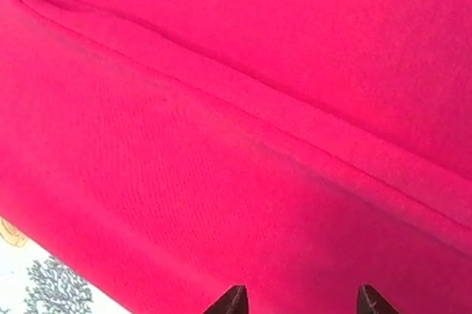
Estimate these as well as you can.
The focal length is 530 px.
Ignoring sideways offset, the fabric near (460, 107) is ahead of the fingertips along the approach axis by 1.9 inches.
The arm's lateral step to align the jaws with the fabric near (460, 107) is 1.9 inches right.
